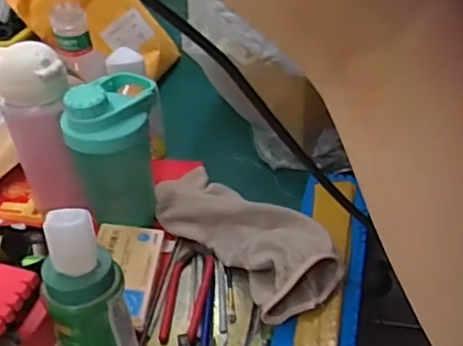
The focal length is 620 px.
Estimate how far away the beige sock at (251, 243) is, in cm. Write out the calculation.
Endpoints: (185, 174), (323, 302)
Real span ≈ 20.6 cm
Apparent span = √((323 − 185)² + (302 − 174)²) = 188 px
Depth = focal length × real span / apparent span = 620 × 20.6 / 188 = 67.9 cm
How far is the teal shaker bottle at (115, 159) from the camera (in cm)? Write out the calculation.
Endpoints: (112, 74), (109, 224)
Real span ≈ 16.4 cm
Apparent span = √((112 − 109)² + (224 − 74)²) = 150 px
Depth = focal length × real span / apparent span = 620 × 16.4 / 150 = 67.8 cm
